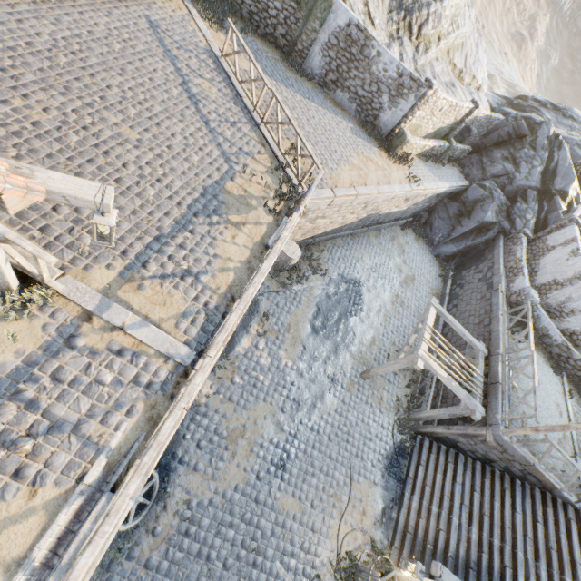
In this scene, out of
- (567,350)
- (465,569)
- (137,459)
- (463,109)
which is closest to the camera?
(137,459)

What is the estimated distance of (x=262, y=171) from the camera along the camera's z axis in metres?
9.63

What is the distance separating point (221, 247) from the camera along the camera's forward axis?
7.44 metres

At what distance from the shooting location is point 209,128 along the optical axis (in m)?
9.27

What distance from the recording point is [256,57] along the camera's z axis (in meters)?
13.0

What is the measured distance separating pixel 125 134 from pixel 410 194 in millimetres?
12939

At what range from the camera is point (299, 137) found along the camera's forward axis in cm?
948

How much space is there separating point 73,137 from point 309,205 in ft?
22.3

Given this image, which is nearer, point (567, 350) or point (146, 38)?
point (146, 38)

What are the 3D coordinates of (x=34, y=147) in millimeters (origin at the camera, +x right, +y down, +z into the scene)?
(-5460, -3055, 6207)

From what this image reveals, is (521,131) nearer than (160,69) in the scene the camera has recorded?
No

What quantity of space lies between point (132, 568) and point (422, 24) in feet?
90.8

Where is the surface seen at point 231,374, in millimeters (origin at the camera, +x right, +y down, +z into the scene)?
(-1904, 2730, 9445)

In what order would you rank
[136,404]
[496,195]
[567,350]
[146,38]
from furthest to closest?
[496,195], [567,350], [146,38], [136,404]

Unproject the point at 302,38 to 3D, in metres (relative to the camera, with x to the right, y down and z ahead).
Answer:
(0.58, -11.90, 13.72)

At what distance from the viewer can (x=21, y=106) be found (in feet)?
21.2

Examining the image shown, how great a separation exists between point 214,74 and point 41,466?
12.5 meters

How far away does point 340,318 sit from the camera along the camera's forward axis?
13.0 meters

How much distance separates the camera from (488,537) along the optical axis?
31.2 ft

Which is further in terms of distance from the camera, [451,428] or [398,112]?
[398,112]

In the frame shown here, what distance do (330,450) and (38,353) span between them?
8.79m

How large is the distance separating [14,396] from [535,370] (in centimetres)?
1405

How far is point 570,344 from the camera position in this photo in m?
13.7
